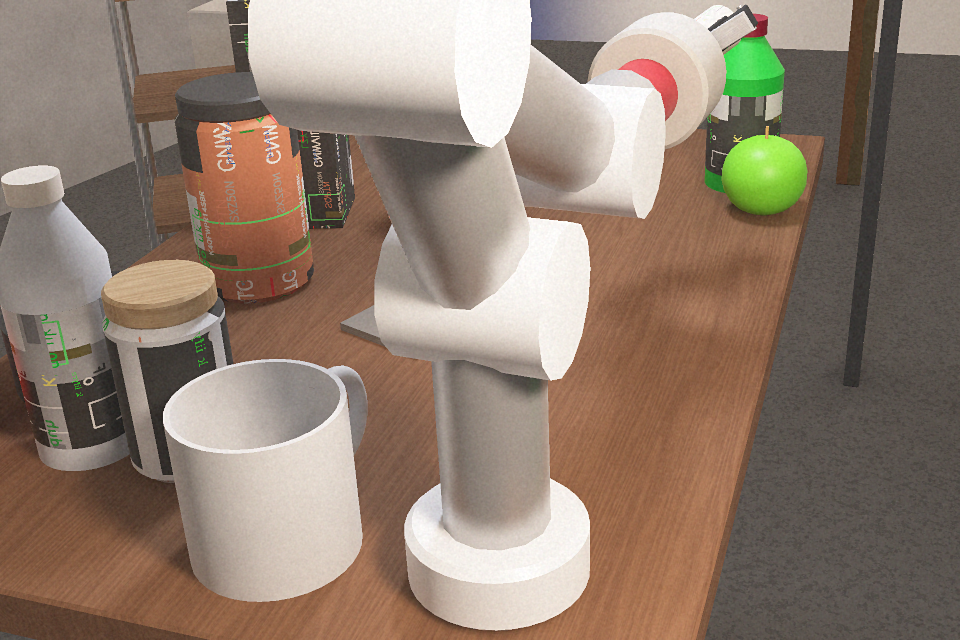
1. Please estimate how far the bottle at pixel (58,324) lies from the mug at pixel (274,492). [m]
That's roughly 0.181 m.
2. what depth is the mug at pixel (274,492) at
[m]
About 0.549 m.
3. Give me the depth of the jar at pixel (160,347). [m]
Approximately 0.623 m.
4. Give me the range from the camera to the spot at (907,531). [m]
The spot at (907,531) sits about 2.089 m away.
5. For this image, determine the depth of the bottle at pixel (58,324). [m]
Somewhere near 0.643 m.
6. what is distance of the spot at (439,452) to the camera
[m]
It's roughly 0.543 m from the lens.
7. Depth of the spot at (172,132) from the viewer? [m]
Estimated at 4.217 m.
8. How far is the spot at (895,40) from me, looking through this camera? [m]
About 2.192 m from the camera.
